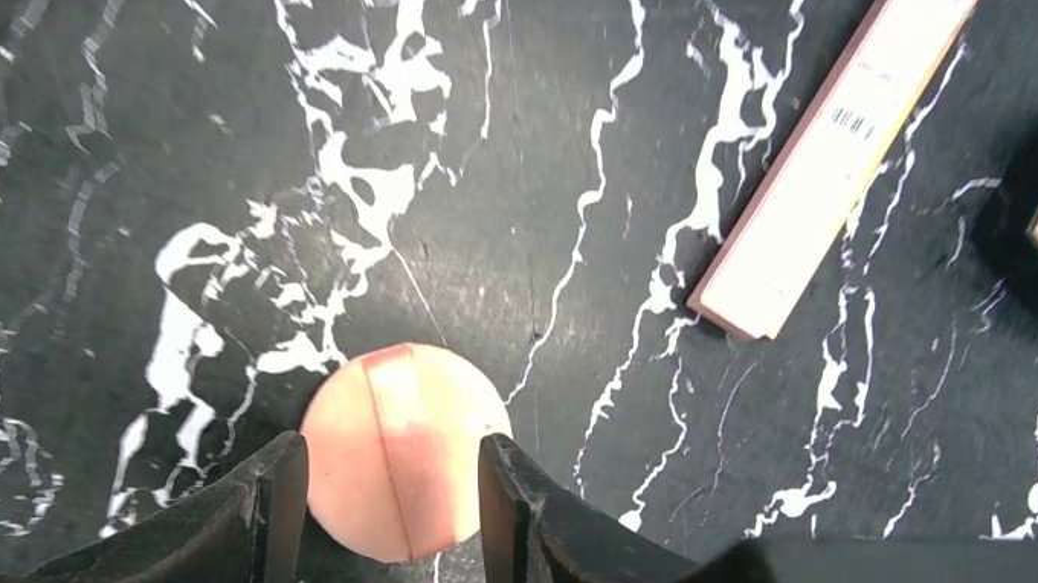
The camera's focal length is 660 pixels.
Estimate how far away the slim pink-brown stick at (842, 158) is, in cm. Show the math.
Real size ~ 2.8 cm
Endpoints: (794, 128), (874, 178)
Size in the image = sqrt((874 - 794)**2 + (178 - 128)**2) = 94 px
Depth = focal length * real size / size in the image = 660 * 2.8 / 94 = 19.7 cm
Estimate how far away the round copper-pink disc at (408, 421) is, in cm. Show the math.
Real size ~ 5.9 cm
Endpoints: (363, 554), (434, 346)
Size in the image = sqrt((434 - 363)**2 + (554 - 346)**2) = 220 px
Depth = focal length * real size / size in the image = 660 * 5.9 / 220 = 17.7 cm
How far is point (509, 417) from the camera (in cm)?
19.5
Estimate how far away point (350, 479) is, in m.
0.18
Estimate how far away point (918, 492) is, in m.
0.22
